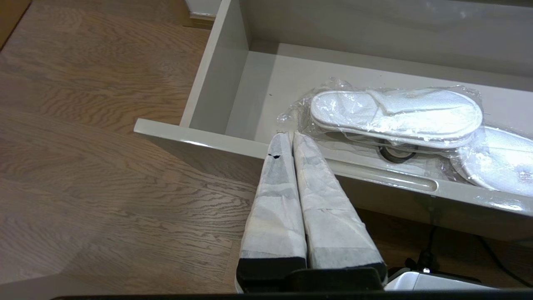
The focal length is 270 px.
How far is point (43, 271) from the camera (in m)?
0.916
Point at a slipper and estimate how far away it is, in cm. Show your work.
Position in the image: (430, 118)
Opposite edges: (310, 105), (481, 123)
Apparent span = √((481 - 310)² + (123 - 105)²) = 172 px
Actual span ≈ 27.8 cm
Depth = focal length · actual span / apparent span = 270 · 27.8 / 172 = 43.6 cm
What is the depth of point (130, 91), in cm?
107.1
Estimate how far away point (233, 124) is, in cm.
54.3
